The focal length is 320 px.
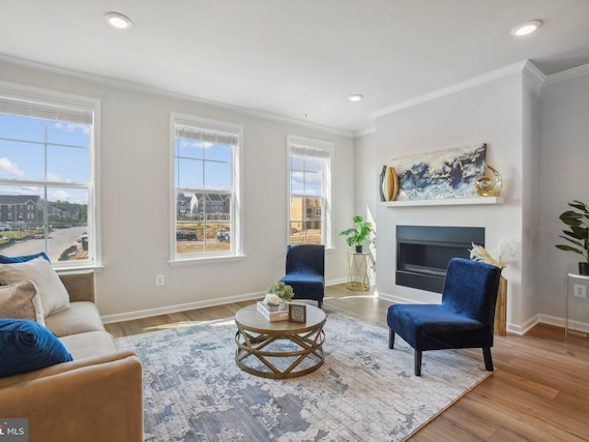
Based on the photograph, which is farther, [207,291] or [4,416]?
[207,291]

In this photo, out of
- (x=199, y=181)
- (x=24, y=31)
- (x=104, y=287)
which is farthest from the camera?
(x=199, y=181)

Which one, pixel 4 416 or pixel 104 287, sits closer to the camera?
pixel 4 416

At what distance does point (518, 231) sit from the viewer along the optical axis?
3.26 m

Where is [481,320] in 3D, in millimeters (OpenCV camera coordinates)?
(1410, 749, 2420)

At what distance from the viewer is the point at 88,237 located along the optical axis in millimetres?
3447

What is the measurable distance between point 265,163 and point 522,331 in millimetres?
3655

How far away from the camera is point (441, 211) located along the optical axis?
3.87 meters

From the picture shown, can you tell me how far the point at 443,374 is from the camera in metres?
2.42

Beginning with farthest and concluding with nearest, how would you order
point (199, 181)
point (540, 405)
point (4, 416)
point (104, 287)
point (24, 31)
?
1. point (199, 181)
2. point (104, 287)
3. point (24, 31)
4. point (540, 405)
5. point (4, 416)

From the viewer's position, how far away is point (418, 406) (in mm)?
2015

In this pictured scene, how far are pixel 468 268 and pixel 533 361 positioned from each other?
94 cm

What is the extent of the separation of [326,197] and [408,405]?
3.77 metres

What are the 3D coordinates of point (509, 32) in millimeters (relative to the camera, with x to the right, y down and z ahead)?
(1775, -1555, 2657)

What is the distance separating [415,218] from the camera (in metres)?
4.14

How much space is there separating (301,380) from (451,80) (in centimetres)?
346

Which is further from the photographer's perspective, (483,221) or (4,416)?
(483,221)

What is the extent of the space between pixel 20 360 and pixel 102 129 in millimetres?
3034

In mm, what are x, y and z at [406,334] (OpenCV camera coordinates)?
(879, 897, 2518)

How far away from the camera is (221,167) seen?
433 cm

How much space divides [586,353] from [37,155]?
5.49 m

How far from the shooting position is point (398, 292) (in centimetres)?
434

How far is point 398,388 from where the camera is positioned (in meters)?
2.21
